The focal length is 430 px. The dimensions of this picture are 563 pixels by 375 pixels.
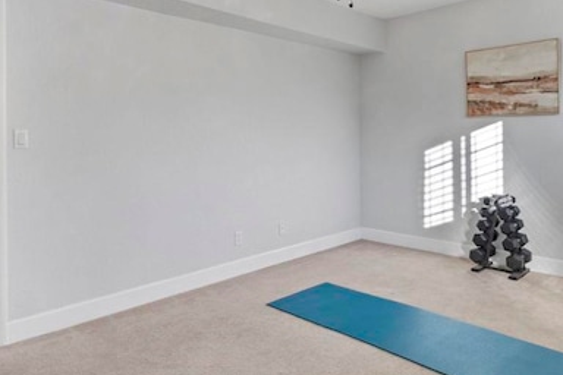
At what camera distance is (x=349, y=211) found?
5.26m

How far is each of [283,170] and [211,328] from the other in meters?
1.91

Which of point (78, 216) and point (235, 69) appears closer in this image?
point (78, 216)

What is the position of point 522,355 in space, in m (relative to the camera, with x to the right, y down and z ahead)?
(1.38, 0.95, 2.49)

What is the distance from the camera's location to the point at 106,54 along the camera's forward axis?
123 inches

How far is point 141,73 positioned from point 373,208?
3150 millimetres

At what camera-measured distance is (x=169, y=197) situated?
141 inches

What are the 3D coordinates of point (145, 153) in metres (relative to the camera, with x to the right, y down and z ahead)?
(-1.05, -0.28, 3.41)

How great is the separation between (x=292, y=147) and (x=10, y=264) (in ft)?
8.59

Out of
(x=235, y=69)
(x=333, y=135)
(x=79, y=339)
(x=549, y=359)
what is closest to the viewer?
(x=549, y=359)

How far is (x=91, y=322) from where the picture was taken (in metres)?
3.15

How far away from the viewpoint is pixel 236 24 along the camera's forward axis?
3.71 meters

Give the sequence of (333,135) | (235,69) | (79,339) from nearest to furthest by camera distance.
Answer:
(79,339) < (235,69) < (333,135)

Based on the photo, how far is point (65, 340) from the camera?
2891 mm

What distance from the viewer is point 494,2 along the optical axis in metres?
3.97

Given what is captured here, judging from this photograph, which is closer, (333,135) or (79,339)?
(79,339)

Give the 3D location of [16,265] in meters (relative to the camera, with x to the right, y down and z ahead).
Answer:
(-1.65, 0.48, 2.87)

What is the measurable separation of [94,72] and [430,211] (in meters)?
3.54

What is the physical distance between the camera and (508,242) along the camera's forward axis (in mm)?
3851

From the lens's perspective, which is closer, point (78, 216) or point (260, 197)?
point (78, 216)

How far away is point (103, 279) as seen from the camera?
10.7 ft

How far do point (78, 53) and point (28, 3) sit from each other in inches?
16.0

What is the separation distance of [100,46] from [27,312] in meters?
1.84
